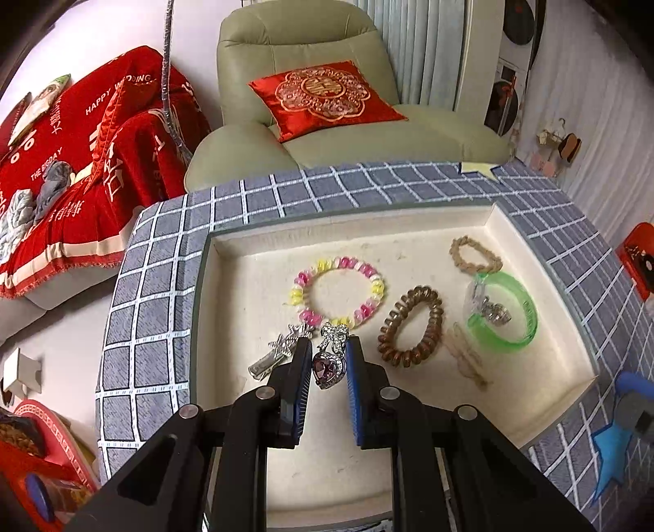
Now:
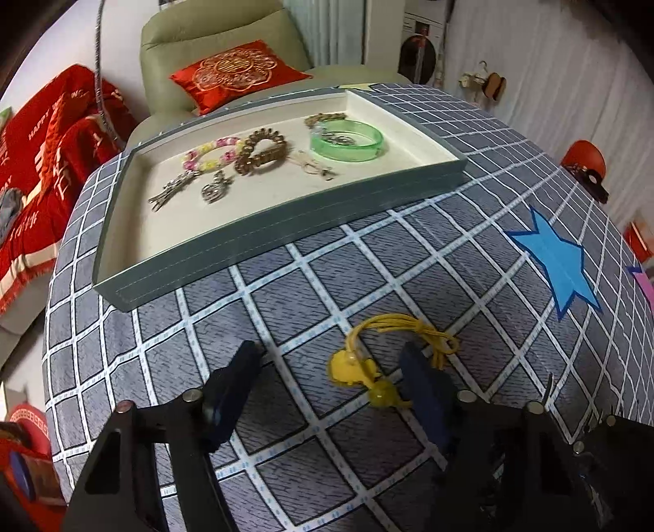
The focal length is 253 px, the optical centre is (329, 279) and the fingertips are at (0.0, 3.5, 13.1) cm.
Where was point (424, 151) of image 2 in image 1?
[563, 334]
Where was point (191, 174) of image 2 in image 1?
[309, 332]
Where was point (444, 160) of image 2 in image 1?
[581, 365]
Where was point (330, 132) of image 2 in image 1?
[490, 303]
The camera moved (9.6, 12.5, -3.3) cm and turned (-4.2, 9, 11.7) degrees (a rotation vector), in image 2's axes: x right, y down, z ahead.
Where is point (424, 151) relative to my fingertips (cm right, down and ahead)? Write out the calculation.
Same point in image 1: (563, 334)
Lens distortion: too large to triangulate
Depth by eye ≈ 21.1 cm
Right of the camera ≈ 9.2 cm
Down from the camera ≈ -12.5 cm
From the fingertips = (right, down, depth) - fingertips = (9.2, -12.5, 21.1) - (0.0, 3.5, 13.1) = (9.2, -16.0, 8.0) cm
Between the fingers? no
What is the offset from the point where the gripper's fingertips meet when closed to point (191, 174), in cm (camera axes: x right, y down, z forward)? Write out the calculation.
Same point in image 1: (309, 332)
Lens distortion: too large to triangulate
Depth by eye ≈ 19.4 cm
Right of the camera ≈ -12.8 cm
Down from the camera ≈ -9.8 cm
From the fingertips = (right, down, depth) - fingertips = (-12.8, -9.8, 19.4) - (0.0, 3.5, 13.1) = (-12.8, -13.3, 6.3) cm
Between the fingers? no
